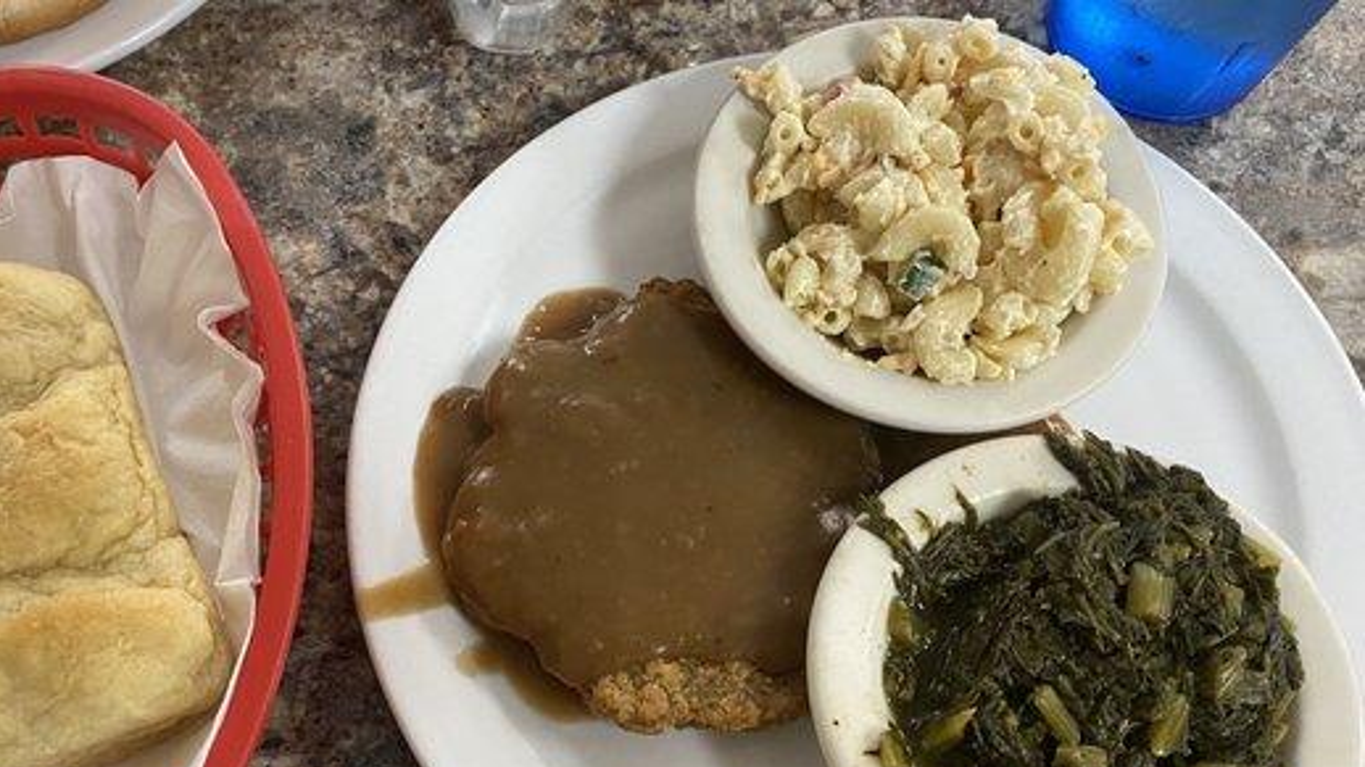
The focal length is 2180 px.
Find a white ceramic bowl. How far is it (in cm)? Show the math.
Position in the image: (849, 372)
Edges: (696, 193), (1123, 357)
Size in pixels = sqrt((1123 - 696)**2 + (357 - 193)**2) = 457 px
Physical size ~ 11.6 cm
Depth = focal length * physical size / size in pixels = 2180 * 11.6 / 457 = 55.3 cm
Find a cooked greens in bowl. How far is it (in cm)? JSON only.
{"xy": [1086, 705], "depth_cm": 50.3}
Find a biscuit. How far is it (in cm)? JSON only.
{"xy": [56, 673], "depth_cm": 48.7}
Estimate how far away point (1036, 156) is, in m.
0.555
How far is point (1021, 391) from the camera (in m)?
0.549
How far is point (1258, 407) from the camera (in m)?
0.590
